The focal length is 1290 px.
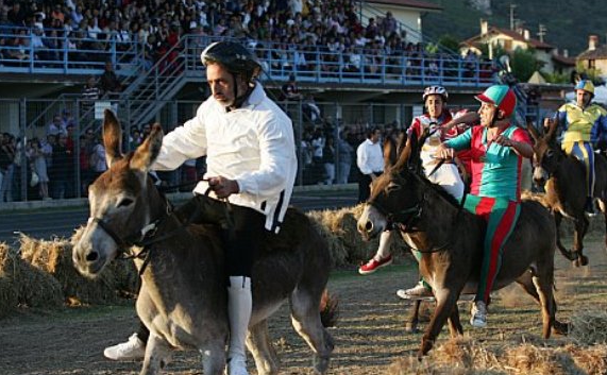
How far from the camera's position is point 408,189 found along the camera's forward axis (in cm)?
1064

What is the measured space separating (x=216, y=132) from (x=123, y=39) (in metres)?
26.9

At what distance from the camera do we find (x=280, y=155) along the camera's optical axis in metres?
7.91

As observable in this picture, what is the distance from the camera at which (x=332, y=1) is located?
4805 cm

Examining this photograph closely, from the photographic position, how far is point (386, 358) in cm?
1151

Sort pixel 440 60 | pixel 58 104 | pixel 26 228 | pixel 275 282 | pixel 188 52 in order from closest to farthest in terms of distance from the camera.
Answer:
pixel 275 282
pixel 26 228
pixel 58 104
pixel 188 52
pixel 440 60

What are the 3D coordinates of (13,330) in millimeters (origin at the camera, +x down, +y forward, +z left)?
(1533, 13792, 3101)

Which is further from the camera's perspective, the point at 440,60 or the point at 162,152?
the point at 440,60

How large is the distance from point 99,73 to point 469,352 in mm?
26594

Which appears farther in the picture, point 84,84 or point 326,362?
point 84,84

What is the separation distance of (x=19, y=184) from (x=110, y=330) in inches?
584

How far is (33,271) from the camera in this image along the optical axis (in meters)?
15.2

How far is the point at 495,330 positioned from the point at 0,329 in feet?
17.3

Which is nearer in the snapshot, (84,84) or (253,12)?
(84,84)

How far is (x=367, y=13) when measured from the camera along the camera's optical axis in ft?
250

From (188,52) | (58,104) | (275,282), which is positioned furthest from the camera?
(188,52)

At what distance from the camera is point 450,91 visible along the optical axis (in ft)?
154

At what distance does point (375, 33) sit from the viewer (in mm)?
47156

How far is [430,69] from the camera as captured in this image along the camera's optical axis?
152ft

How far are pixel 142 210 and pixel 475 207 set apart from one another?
493 cm

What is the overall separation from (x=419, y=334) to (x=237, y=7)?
28.9m

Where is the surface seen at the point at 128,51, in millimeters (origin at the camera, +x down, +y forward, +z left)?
(-3616, 34341, 4661)

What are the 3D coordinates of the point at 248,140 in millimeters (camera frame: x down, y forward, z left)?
(-290, 8021, 343)
